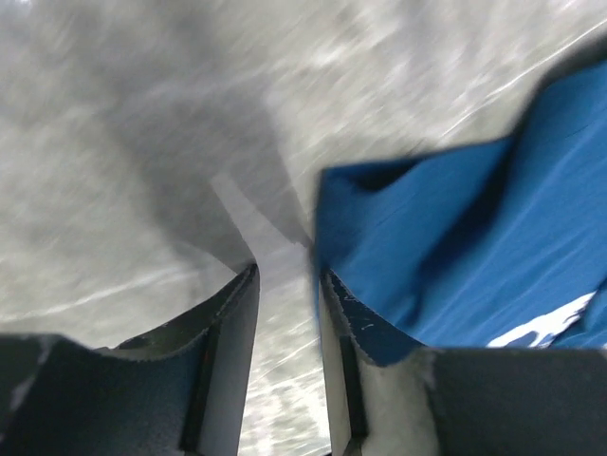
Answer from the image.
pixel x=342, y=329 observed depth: 9 centimeters
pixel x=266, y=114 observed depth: 10 centimeters
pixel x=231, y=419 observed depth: 9 centimeters
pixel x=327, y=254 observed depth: 15 centimeters
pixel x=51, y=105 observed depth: 8 centimeters
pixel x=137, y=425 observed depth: 5 centimeters
